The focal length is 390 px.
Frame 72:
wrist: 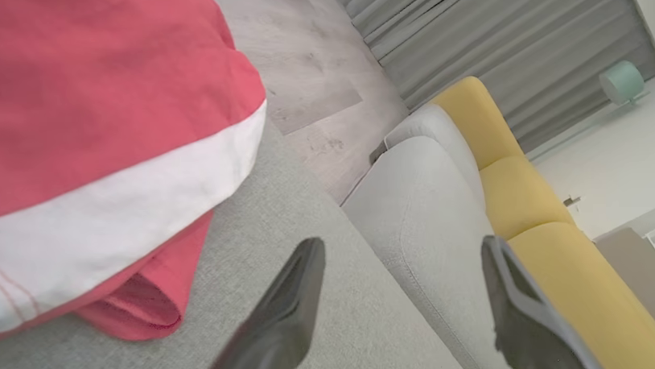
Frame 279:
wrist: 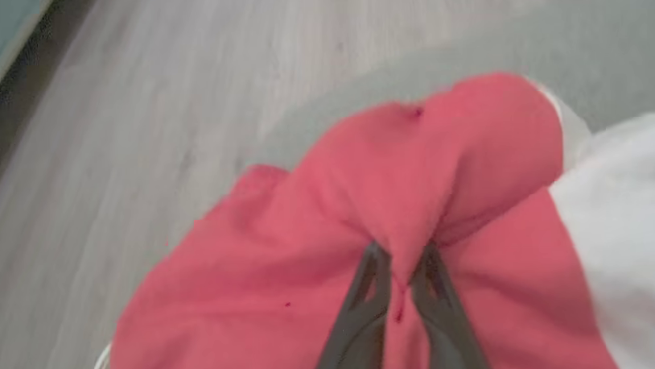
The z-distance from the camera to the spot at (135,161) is 114 centimetres.
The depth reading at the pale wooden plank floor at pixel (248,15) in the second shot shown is 131 centimetres.
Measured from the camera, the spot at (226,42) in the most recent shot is 127 centimetres away.
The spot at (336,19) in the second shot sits 106 centimetres from the camera.
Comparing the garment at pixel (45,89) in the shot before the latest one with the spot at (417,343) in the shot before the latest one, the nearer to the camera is the garment at pixel (45,89) in the shot before the latest one.
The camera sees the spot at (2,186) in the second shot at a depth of 148 centimetres.
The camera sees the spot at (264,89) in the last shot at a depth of 105 centimetres.
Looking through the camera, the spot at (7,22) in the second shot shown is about 156 centimetres away.
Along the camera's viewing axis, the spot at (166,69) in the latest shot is 136 centimetres out.
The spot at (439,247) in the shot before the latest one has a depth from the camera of 72 centimetres.
